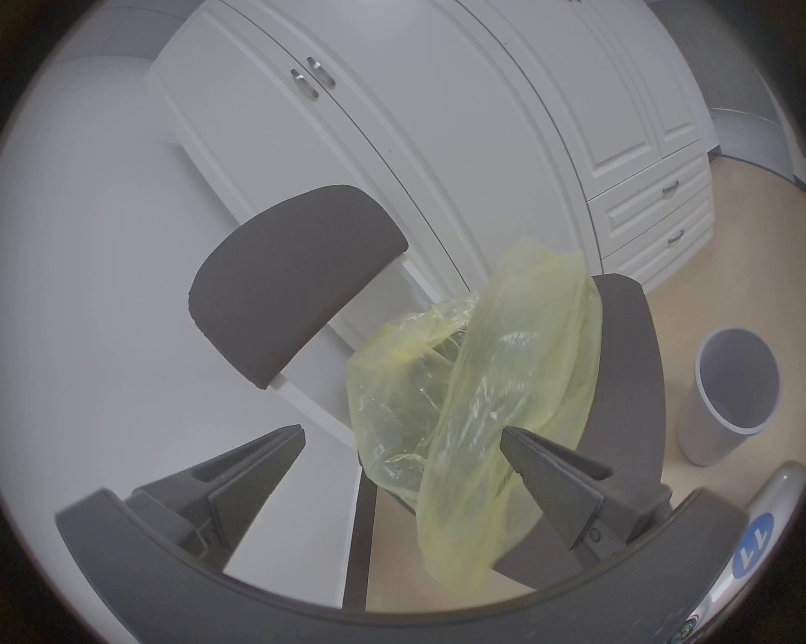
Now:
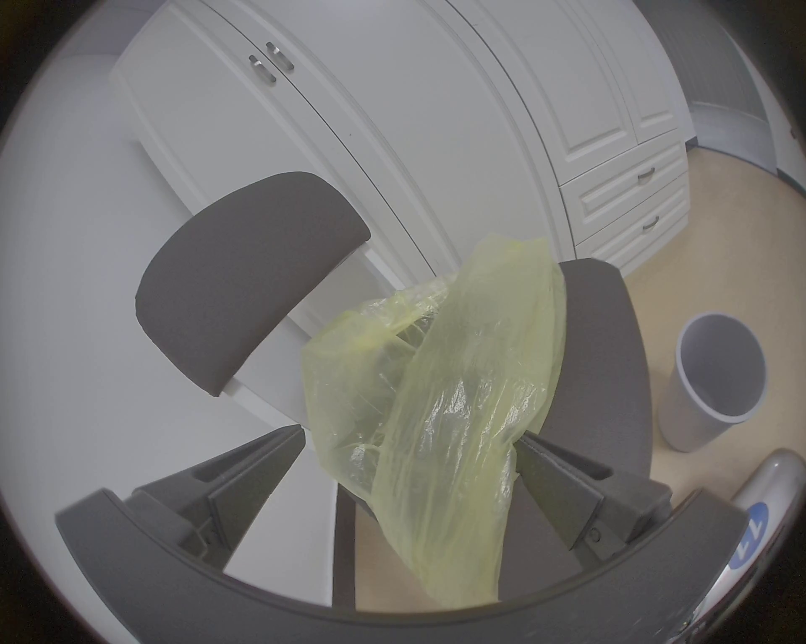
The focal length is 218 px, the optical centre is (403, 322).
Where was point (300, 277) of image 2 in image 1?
[346, 283]
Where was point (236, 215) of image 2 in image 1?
[288, 223]
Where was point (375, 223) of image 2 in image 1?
[412, 236]
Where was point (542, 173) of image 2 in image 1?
[570, 188]
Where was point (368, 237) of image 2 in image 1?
[406, 247]
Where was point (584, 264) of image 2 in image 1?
[609, 279]
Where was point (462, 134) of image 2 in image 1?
[495, 152]
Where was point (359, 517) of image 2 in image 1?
[378, 521]
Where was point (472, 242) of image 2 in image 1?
[502, 254]
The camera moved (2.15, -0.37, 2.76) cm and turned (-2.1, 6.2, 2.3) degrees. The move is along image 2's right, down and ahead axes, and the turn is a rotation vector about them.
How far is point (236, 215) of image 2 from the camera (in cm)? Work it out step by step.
Match in image 1: (288, 223)
Lens distortion: too large to triangulate
Depth ≈ 25.1 cm
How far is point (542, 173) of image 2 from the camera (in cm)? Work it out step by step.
Match in image 1: (570, 188)
Lens distortion: too large to triangulate
Depth ≈ 40.4 cm
